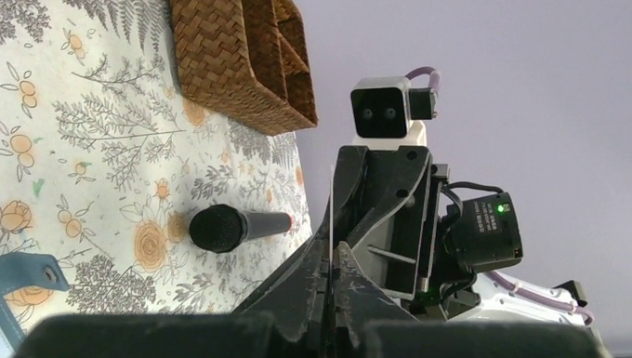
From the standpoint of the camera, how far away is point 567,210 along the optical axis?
2.418ft

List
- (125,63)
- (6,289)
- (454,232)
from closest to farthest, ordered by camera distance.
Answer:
(6,289), (454,232), (125,63)

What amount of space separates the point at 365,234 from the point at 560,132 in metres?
0.676

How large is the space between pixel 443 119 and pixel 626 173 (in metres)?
0.350

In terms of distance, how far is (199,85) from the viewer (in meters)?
0.411

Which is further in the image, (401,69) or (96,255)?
(401,69)

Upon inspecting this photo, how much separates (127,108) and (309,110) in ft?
1.099

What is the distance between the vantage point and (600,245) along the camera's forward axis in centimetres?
73.2

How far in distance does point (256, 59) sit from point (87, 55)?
23.0 cm

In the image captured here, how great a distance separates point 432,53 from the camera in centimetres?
75.8

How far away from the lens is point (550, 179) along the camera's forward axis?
0.736 meters

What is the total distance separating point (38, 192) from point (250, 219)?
0.736ft

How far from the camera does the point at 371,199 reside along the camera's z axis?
263 mm

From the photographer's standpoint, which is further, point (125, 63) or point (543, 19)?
point (543, 19)

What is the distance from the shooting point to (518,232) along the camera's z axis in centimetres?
30.4

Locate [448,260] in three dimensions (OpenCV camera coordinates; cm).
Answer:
(11.5, 7.1, 33.9)

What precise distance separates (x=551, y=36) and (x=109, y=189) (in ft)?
2.477

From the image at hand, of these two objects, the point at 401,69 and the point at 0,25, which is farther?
the point at 401,69

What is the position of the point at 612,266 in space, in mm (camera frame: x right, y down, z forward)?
(573, 168, 732)

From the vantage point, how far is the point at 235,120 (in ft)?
1.790

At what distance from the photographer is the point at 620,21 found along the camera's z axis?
0.682 m

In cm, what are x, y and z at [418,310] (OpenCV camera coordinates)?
(9.6, 12.2, 36.3)

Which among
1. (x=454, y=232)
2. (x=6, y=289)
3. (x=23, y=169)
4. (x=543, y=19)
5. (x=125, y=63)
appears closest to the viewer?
(x=6, y=289)
